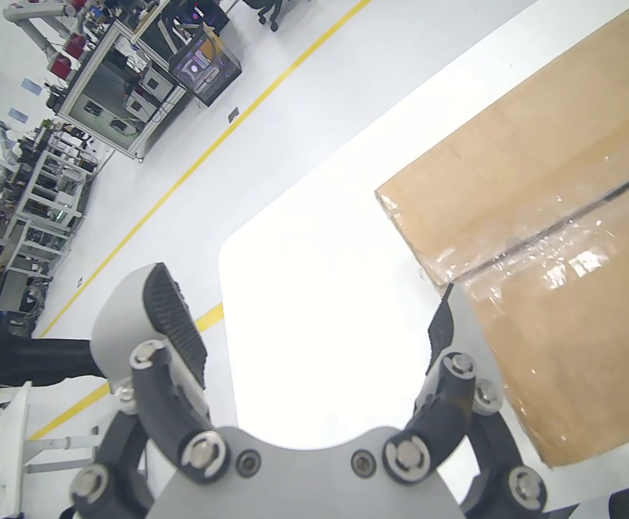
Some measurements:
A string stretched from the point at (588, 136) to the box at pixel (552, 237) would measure 8.2 centimeters.
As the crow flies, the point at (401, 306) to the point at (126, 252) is 289.0 centimeters.
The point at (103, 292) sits 255.8 centimeters from the camera.
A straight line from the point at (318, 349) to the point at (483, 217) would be 31.1 centimeters long.
